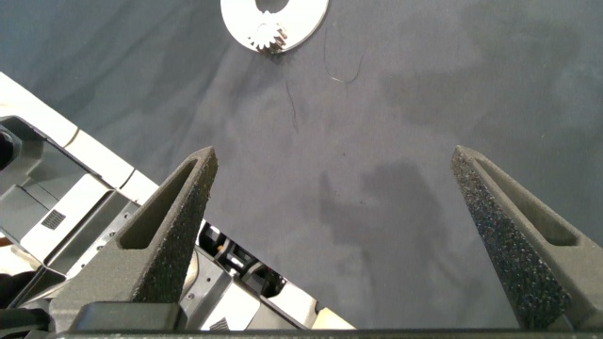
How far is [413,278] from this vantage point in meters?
0.335

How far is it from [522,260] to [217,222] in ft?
1.195

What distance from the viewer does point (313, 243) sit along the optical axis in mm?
366

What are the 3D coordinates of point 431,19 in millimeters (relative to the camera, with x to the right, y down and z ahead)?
(135, -161, 324)

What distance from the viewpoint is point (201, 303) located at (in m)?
0.437

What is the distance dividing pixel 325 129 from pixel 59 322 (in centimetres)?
31.5

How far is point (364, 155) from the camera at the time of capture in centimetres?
34.7

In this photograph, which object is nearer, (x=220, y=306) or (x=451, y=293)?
(x=451, y=293)

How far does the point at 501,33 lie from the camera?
306mm

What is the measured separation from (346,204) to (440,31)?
213 millimetres

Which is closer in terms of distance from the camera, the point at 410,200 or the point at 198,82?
the point at 410,200

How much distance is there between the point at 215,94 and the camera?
396mm

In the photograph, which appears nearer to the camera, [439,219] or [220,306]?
[439,219]

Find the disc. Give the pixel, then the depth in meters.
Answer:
(306, 14), 0.357 meters

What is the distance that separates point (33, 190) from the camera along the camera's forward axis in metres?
0.475

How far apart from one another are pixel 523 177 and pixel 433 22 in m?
0.185

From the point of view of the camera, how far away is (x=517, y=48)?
0.303m

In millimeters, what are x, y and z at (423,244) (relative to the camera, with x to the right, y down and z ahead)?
(128, 81, 332)
